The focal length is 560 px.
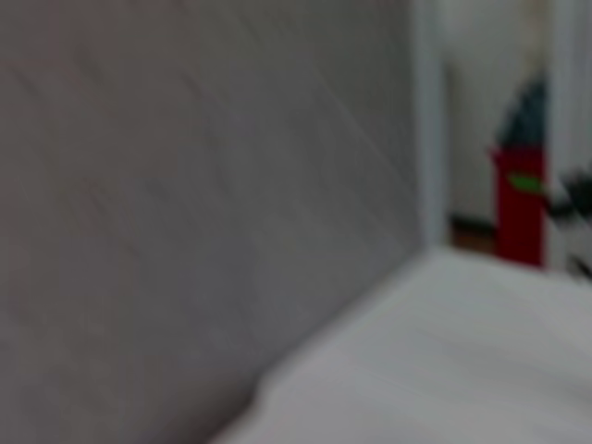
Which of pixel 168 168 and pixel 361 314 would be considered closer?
pixel 168 168

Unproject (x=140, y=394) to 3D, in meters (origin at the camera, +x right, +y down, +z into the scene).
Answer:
(-0.134, 0.153, 0.508)

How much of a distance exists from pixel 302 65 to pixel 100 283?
1.043 ft

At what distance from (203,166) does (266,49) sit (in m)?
0.141

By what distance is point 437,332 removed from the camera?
2.459 feet

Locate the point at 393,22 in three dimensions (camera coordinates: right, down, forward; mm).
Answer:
(134, -261, 732)

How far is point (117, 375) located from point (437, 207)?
588 millimetres

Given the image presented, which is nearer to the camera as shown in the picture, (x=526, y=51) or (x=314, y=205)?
(x=314, y=205)

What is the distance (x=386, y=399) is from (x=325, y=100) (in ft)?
1.136

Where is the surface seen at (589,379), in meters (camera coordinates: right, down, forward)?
(0.338, 0.176, 0.642)

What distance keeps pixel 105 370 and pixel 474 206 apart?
8.212ft

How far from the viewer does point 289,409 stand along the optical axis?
0.631 meters

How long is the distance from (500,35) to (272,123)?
2.050 meters

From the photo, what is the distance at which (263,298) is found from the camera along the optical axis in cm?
61.6

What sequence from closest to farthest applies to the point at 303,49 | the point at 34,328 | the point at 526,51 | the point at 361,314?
1. the point at 34,328
2. the point at 303,49
3. the point at 361,314
4. the point at 526,51

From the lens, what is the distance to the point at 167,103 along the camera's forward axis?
1.594 feet

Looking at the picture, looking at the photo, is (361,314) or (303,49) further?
(361,314)

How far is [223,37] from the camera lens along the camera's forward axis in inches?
20.63

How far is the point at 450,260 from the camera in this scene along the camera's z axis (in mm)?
948

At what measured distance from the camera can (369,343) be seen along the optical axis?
74.0 centimetres

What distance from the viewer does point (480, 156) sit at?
8.513 feet

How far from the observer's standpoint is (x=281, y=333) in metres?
0.648

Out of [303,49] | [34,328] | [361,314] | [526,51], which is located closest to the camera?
[34,328]
